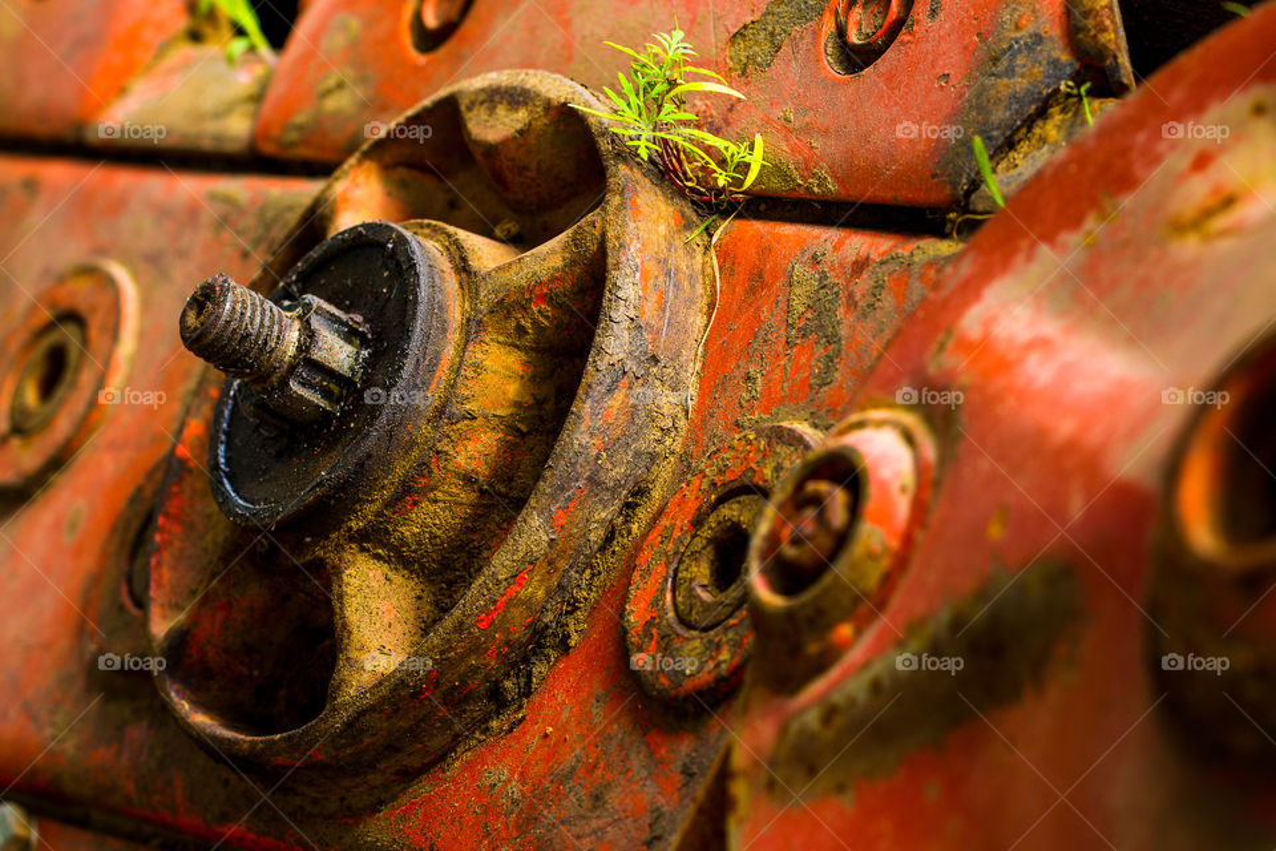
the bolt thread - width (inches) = 1.0
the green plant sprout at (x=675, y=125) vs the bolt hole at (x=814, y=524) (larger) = green plant sprout
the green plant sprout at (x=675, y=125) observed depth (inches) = 20.7
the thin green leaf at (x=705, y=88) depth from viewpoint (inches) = 20.3
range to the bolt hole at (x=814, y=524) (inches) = 15.5
